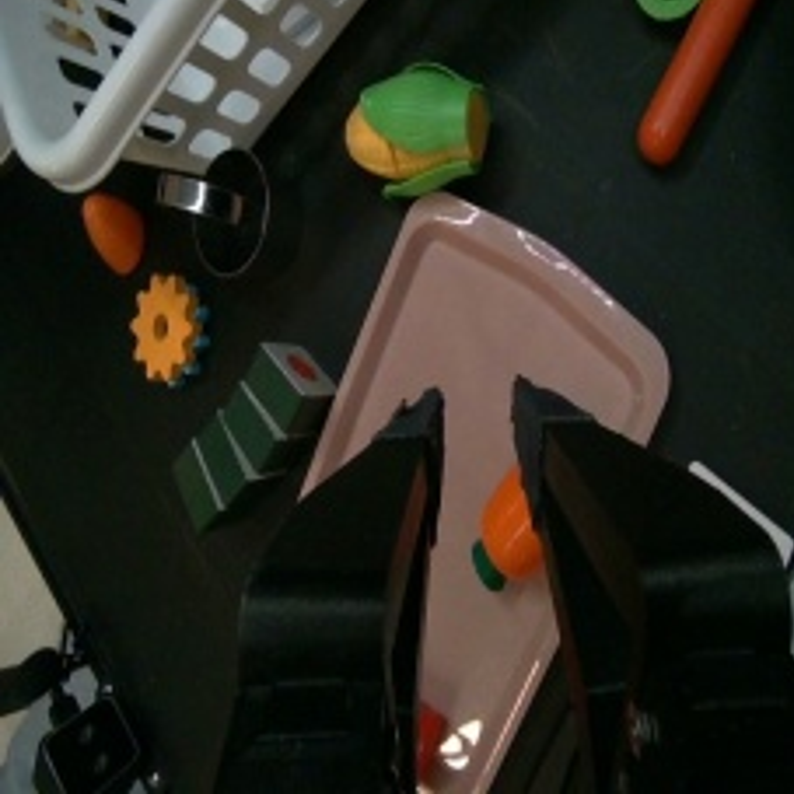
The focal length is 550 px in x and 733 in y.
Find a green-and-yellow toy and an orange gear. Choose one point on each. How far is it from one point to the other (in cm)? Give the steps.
Green-and-yellow toy: pixel (417, 131), depth ≈ 27.7 cm
Orange gear: pixel (166, 327), depth ≈ 39.2 cm
Offset in the image plane ≈ 20.1 cm
Depth offset = 39.2 − 27.7 = 11.5 cm
Straight-line distance = √(offset in the image plane² + depth offset²) = √(20.1² + 11.5²) = 23.2 cm
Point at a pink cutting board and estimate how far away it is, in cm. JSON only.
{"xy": [529, 337], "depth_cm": 28.8}
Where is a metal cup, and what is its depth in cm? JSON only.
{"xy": [211, 208], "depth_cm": 29.7}
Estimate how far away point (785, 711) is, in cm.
6.7
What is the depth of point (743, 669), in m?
0.070
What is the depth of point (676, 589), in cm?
7.1
